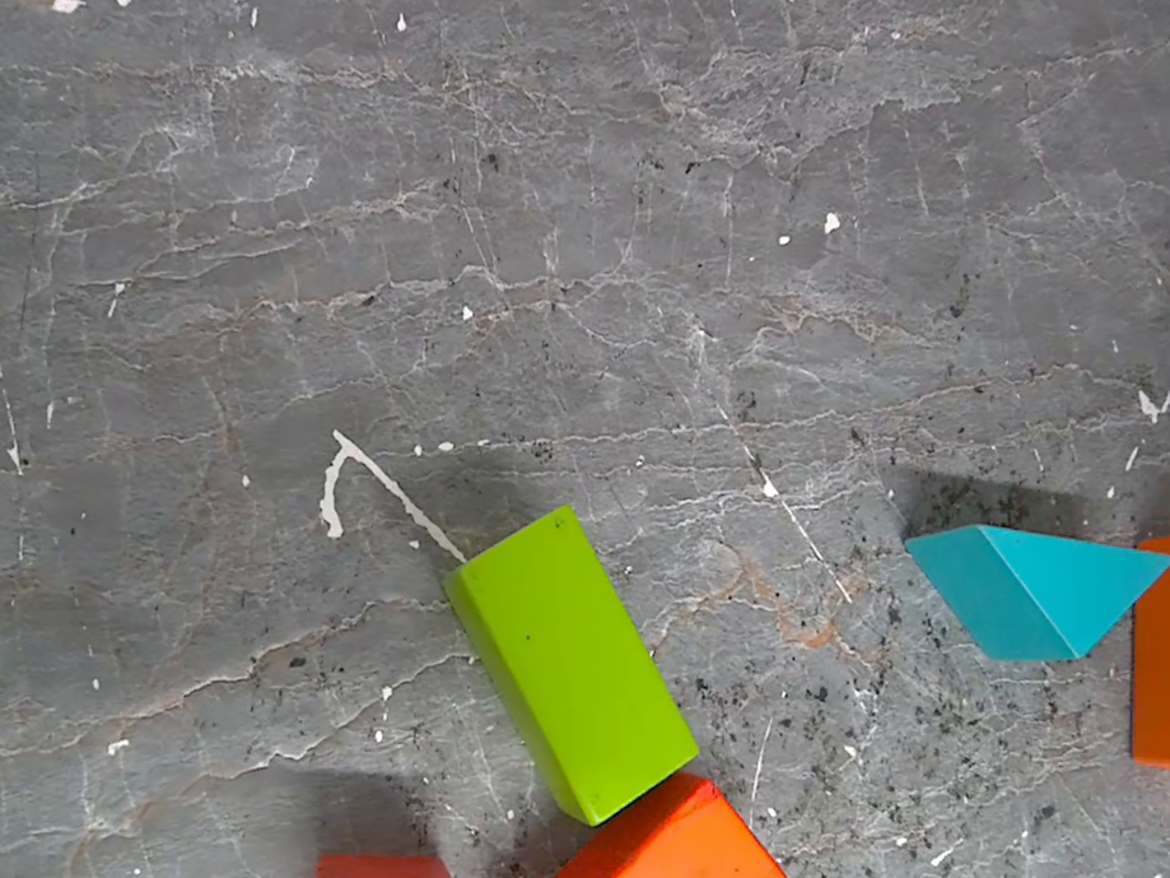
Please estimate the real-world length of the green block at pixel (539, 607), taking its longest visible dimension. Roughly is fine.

Roughly 60 millimeters

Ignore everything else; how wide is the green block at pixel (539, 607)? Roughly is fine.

Roughly 33 millimeters

